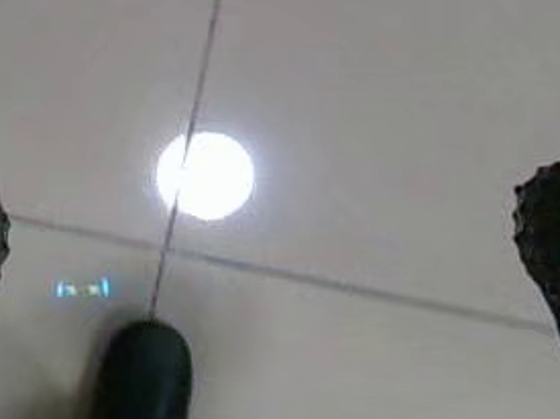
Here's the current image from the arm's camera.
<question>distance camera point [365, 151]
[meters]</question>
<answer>0.632 m</answer>
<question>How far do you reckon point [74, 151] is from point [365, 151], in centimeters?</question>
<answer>22.1 cm</answer>
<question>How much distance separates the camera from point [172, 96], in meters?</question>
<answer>0.614 m</answer>
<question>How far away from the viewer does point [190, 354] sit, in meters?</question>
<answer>0.614 m</answer>
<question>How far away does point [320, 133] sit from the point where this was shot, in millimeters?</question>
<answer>629 mm</answer>
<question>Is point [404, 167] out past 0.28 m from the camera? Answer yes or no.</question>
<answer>yes</answer>
